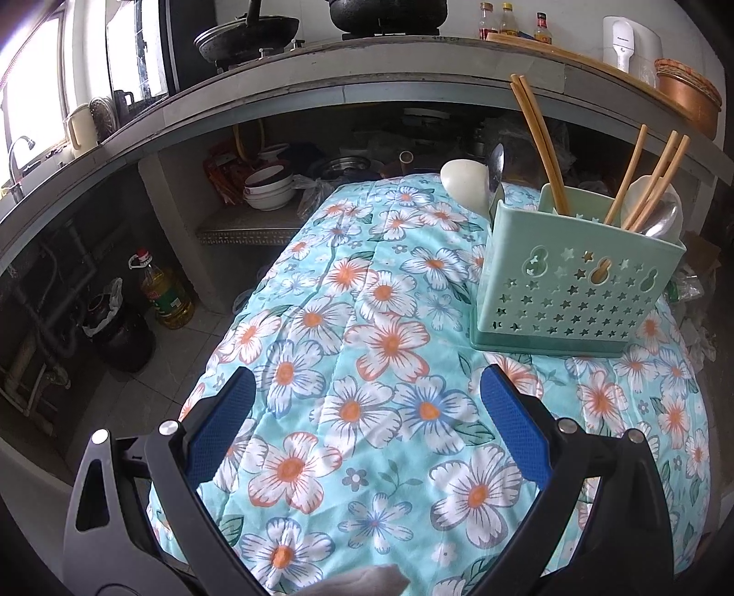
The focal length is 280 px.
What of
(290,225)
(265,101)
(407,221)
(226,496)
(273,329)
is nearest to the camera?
(226,496)

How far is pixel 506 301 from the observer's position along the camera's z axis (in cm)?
20.3

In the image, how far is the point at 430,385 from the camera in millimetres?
211

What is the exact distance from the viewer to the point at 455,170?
0.21 meters

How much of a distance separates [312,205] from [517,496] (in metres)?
0.70

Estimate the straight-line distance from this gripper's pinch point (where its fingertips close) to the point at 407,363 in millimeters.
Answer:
102

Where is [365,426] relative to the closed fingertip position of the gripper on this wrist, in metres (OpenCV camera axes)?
(-0.002, 0.064, 0.059)

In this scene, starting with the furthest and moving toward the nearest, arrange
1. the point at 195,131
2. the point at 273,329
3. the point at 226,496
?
the point at 195,131 → the point at 273,329 → the point at 226,496

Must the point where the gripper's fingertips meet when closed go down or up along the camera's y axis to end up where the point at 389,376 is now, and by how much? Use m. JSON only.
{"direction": "down", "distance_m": 0.033}

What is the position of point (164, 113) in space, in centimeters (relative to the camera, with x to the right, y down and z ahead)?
(-46.8, -40.7, 41.5)

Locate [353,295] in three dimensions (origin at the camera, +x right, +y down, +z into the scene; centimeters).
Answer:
(-1.5, 0.4, 27.5)

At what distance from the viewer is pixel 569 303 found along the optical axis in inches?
7.33

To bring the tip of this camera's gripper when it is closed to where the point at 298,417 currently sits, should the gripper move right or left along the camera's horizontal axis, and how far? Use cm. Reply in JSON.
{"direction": "left", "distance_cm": 5.5}

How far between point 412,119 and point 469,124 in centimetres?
18.4

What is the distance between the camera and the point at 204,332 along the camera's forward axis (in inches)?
36.71

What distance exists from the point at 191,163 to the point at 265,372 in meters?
0.80

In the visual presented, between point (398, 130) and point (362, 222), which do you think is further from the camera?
point (398, 130)

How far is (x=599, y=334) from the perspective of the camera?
199mm

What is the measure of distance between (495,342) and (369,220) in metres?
0.24

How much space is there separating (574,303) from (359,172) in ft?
1.75

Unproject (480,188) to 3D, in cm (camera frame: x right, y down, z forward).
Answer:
(8.7, -8.0, 19.6)

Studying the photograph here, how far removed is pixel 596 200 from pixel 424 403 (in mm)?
229

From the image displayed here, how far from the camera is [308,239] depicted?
1.301 feet

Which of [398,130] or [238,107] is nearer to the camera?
[238,107]

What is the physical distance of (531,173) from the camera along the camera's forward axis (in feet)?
1.84

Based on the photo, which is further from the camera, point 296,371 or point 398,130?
point 398,130

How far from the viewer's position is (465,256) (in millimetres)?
315
